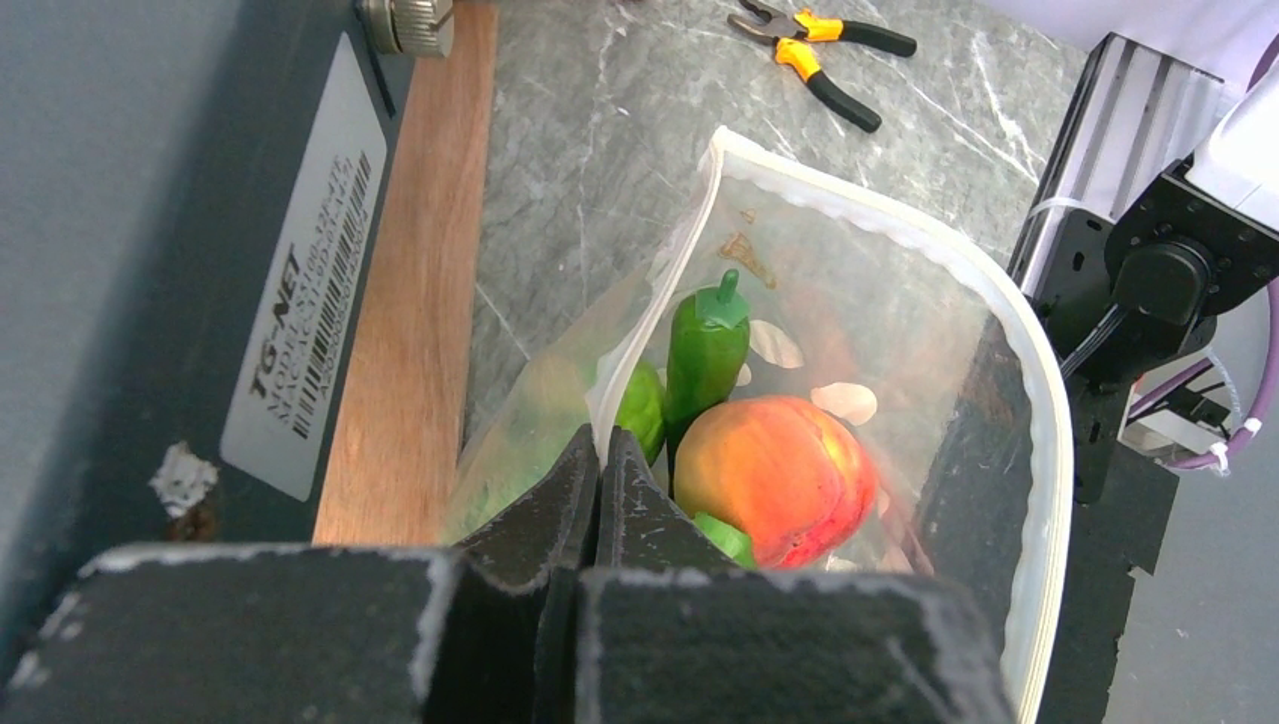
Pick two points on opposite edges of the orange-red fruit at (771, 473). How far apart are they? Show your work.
Actual span ≈ 7.4 cm
Edges: (697, 419), (854, 534)
Span in pixels = √((854 − 697)² + (534 − 419)²) = 195 px
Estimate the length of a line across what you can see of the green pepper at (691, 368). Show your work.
Actual span ≈ 2.9 cm
Edges: (666, 366), (738, 374)
Span in pixels = √((738 − 666)² + (374 − 366)²) = 72 px
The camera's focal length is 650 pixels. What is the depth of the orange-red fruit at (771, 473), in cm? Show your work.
Distance = focal length × actual span / span in pixels = 650 × 7.4 / 195 = 24.7 cm
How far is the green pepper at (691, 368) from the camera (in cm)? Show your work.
Distance = focal length × actual span / span in pixels = 650 × 2.9 / 72 = 26.2 cm
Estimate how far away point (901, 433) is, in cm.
24.6
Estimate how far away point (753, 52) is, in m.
0.48
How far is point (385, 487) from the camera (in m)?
0.33
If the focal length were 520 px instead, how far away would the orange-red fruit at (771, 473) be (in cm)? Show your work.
Distance = focal length × actual span / span in pixels = 520 × 7.4 / 195 = 19.7 cm
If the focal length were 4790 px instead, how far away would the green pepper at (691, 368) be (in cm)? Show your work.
Distance = focal length × actual span / span in pixels = 4790 × 2.9 / 72 = 192.9 cm
